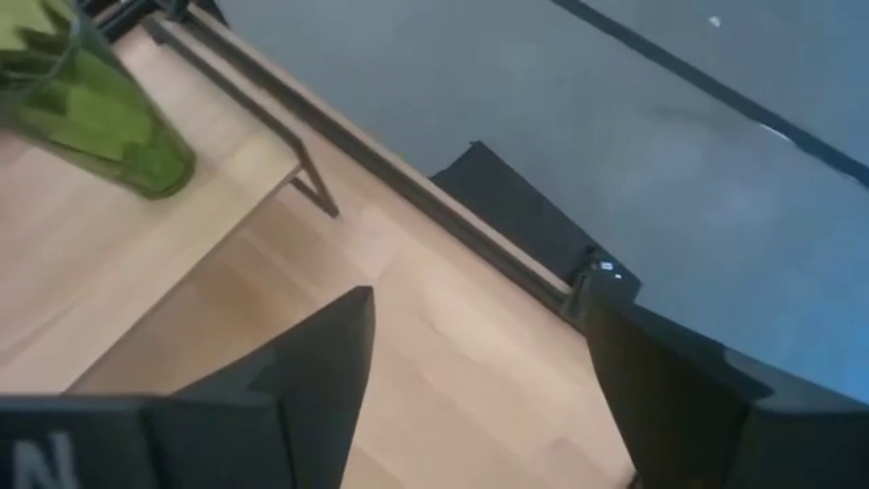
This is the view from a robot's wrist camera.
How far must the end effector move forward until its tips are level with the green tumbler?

around 18.3 cm

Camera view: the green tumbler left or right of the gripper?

left

